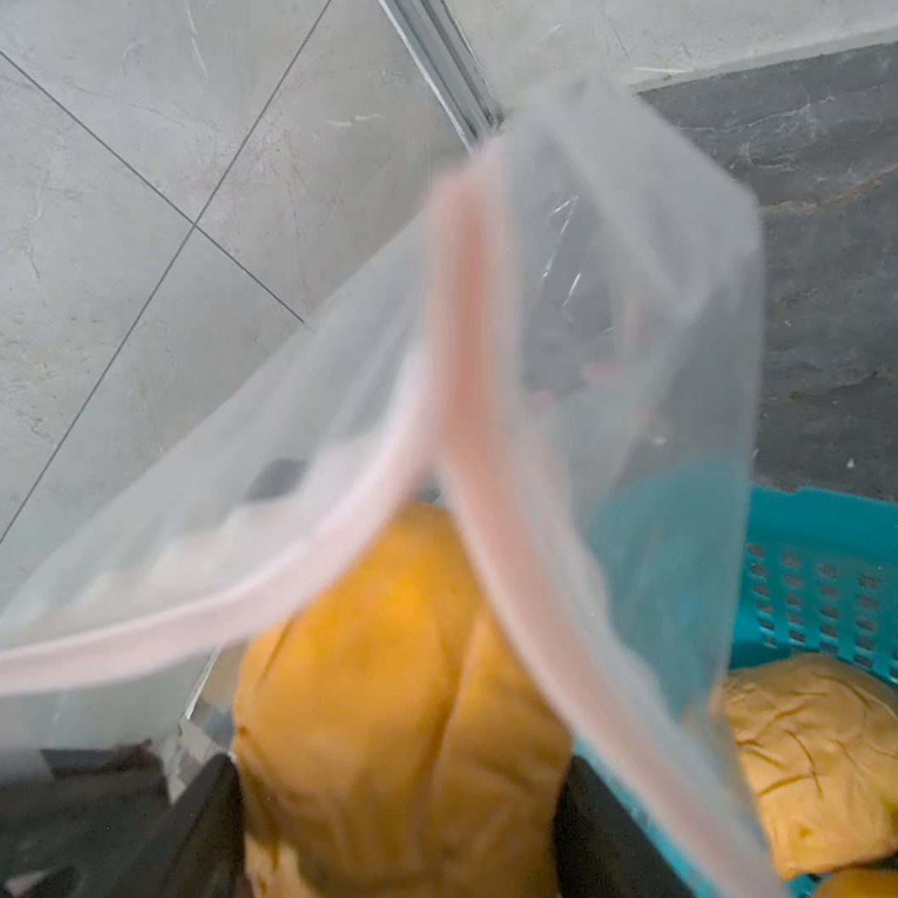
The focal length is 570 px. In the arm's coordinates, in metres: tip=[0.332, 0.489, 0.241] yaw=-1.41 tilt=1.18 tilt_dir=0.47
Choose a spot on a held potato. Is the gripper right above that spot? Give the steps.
Held potato: at (397, 648)
Going straight down, the gripper lands at: (408, 778)
Gap right in the image ≈ 0.013 m
Gap up in the image ≈ 0.012 m
Image right, in the arm's axes = (cos(yaw), sin(yaw)) = (cos(-1.41), sin(-1.41)) = (0.160, -0.987)
Image up, in the arm's axes = (-sin(yaw), cos(yaw)) = (0.987, 0.160)
Move = gap right × image right + gap up × image up = 0.013 × (0.160, -0.987) + 0.012 × (0.987, 0.160) = (0.014, -0.011) m
New position = tip + move = (0.332, 0.489) + (0.014, -0.011) = (0.346, 0.478) m
Length of the move = √(0.014² + (-0.011)²) = 0.018 m
Lined up (within 0.02 m)? 0.018 < 0.02, so yes
